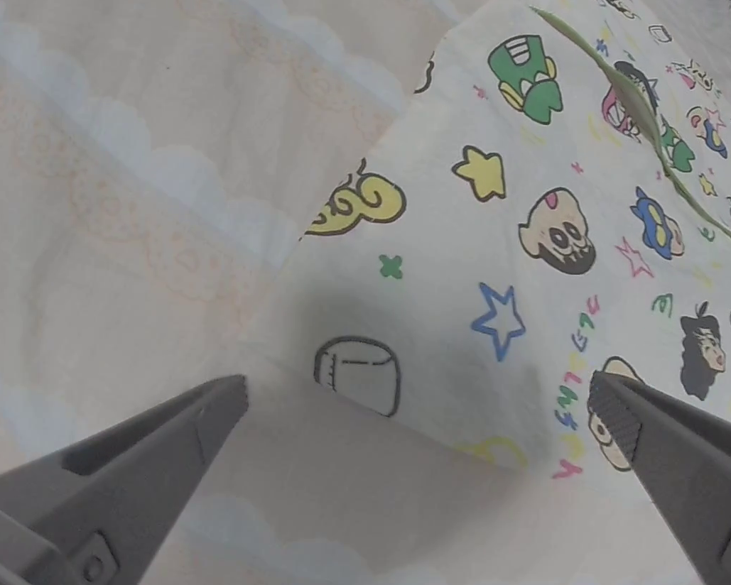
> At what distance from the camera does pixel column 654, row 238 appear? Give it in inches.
about 6 inches
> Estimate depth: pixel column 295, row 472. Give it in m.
about 0.10 meters
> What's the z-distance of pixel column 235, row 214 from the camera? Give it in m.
about 0.10 meters
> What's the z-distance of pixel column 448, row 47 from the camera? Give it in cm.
about 13 centimeters
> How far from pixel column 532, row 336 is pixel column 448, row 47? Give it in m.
about 0.12 meters
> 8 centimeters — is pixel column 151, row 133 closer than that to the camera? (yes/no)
no
